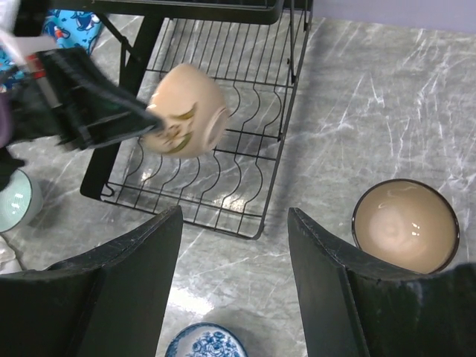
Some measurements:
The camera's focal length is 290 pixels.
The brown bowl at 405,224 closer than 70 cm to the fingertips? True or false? true
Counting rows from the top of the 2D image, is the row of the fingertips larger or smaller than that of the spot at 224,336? smaller
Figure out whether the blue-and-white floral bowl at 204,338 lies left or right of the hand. left
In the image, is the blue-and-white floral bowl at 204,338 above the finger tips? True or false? false
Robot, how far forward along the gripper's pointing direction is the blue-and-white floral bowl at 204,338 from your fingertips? 8 mm
